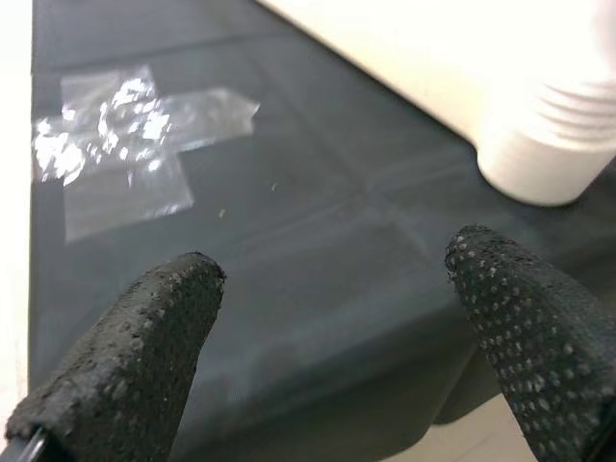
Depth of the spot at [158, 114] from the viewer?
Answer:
Approx. 0.31 m
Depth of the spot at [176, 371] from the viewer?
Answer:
Approx. 0.07 m
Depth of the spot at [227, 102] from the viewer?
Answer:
Approx. 0.32 m
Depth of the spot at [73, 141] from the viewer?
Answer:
Approx. 0.29 m
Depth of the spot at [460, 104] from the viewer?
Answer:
Approx. 0.28 m
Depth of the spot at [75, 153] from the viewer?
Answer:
Approx. 0.28 m
